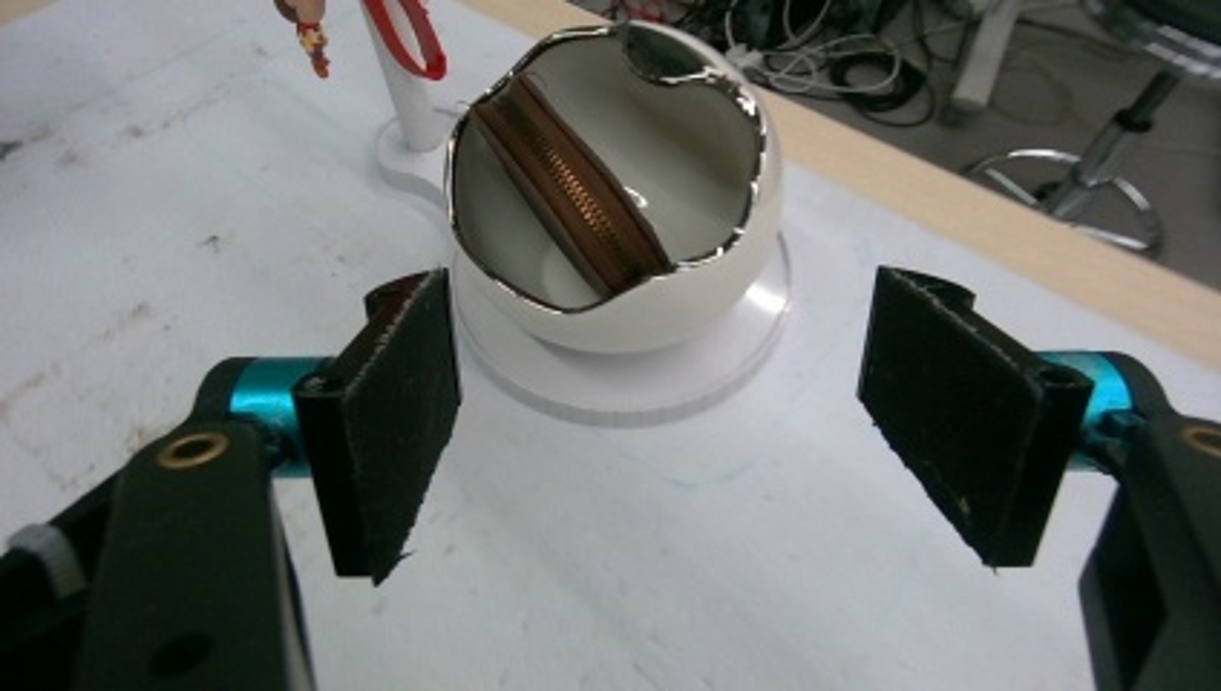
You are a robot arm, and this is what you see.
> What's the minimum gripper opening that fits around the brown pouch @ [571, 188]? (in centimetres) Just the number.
2.7
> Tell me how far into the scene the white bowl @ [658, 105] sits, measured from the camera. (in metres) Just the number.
0.244
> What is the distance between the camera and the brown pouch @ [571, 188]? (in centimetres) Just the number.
20.7
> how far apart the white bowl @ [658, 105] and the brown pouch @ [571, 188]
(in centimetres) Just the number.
6.4
